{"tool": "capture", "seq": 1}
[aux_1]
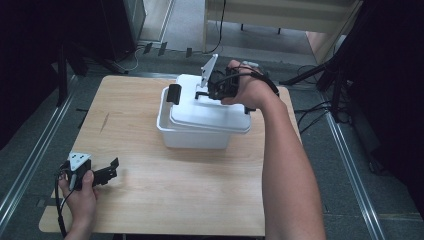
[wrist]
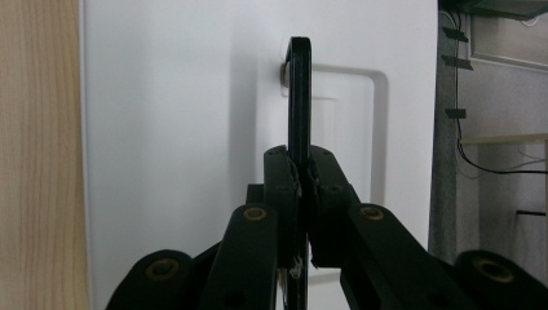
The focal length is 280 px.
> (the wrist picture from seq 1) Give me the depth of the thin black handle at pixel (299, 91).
0.10 metres
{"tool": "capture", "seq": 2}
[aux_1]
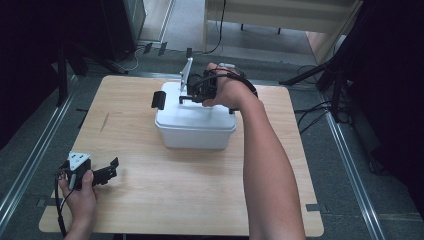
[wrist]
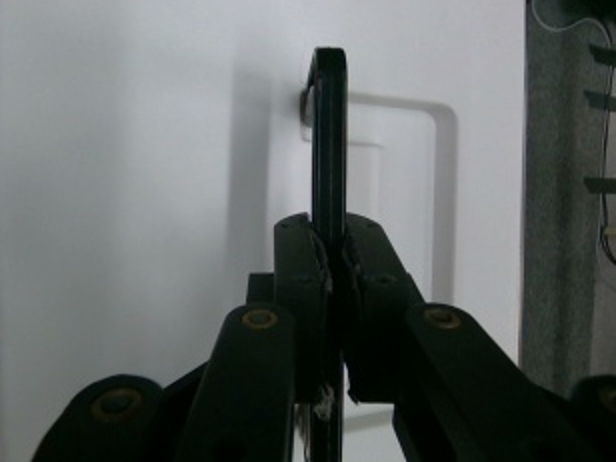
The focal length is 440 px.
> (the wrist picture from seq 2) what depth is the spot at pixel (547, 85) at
1.22 metres
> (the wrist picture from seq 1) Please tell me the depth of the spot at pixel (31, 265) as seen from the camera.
0.24 metres
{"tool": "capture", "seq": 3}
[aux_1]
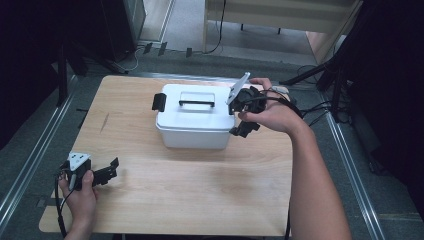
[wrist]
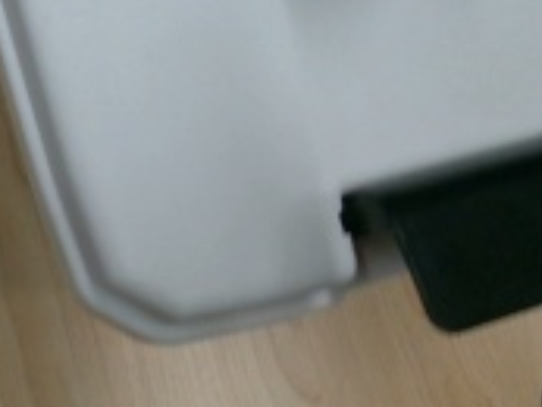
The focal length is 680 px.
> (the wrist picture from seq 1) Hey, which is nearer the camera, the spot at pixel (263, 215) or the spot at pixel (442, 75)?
the spot at pixel (263, 215)
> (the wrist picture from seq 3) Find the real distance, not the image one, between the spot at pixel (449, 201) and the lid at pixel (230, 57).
0.05 metres
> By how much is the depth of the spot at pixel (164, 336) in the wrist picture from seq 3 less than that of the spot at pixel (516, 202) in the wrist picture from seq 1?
1.36 metres
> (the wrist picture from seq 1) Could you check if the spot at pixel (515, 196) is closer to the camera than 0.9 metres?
nope
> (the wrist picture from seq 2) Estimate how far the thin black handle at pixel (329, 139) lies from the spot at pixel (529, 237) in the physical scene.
1.26 metres
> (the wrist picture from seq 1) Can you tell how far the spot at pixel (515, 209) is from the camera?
1.49 metres
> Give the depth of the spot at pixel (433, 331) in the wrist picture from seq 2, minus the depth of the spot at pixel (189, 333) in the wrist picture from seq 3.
-0.06 metres
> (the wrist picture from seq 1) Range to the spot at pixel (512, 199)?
1.49 metres
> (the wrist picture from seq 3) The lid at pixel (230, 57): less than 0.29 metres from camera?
yep
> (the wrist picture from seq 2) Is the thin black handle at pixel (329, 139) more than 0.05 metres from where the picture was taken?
yep
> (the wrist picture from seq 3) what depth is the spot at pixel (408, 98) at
0.15 metres
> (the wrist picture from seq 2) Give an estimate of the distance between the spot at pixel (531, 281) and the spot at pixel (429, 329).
1.30 metres
